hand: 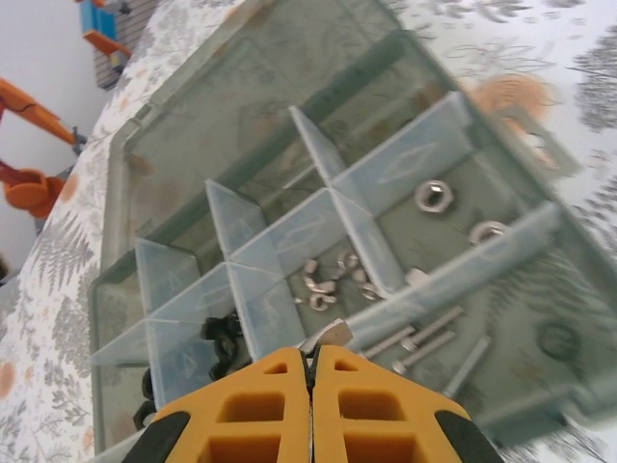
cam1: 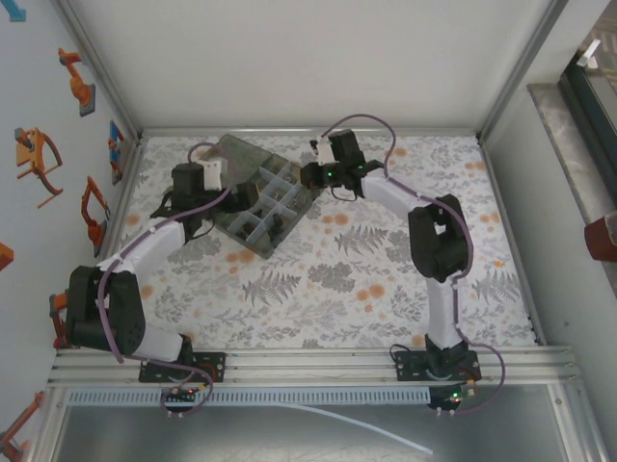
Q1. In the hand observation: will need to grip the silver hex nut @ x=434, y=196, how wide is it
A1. 2.0 cm.

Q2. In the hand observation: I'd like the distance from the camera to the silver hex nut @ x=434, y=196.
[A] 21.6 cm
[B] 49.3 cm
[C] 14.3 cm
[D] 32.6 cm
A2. [A] 21.6 cm

